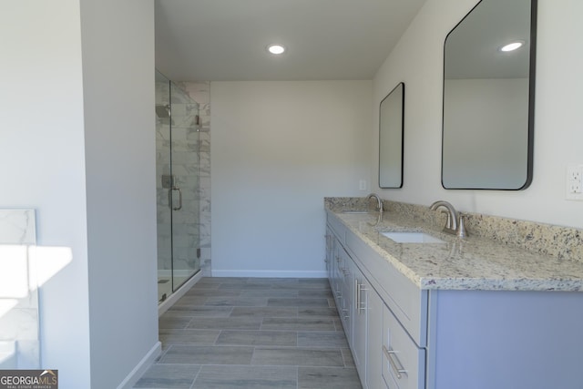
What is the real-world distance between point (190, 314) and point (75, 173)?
171 cm

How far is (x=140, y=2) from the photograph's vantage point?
1.56 metres

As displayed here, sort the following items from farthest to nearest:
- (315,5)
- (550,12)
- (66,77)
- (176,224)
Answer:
(176,224) → (315,5) → (66,77) → (550,12)

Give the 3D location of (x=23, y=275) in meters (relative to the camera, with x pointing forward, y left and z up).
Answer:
(1.16, 1.21, -0.36)

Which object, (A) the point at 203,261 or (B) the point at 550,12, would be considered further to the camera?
(A) the point at 203,261

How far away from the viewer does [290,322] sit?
2.20 metres

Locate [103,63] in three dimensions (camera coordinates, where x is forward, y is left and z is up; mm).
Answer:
(1238, 902, 629)

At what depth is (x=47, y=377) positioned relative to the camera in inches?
46.3

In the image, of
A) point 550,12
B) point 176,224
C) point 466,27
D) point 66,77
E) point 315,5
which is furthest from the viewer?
point 176,224

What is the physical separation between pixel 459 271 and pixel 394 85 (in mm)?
2192

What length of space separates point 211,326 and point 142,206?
1.20 m

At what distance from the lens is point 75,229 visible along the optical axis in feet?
3.76

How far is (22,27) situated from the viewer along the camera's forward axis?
1.12m

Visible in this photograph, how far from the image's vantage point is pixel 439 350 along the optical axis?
715 millimetres

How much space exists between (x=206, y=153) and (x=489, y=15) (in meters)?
2.89

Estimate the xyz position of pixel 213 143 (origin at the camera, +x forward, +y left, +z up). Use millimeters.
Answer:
(3254, 981, 643)

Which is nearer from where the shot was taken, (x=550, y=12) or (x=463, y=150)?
(x=550, y=12)

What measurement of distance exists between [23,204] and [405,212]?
2.37m

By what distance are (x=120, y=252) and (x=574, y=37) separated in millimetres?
2087

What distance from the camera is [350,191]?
128 inches

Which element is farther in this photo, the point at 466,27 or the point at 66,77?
the point at 466,27

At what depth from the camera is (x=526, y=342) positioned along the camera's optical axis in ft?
2.30

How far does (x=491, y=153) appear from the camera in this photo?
1.23m
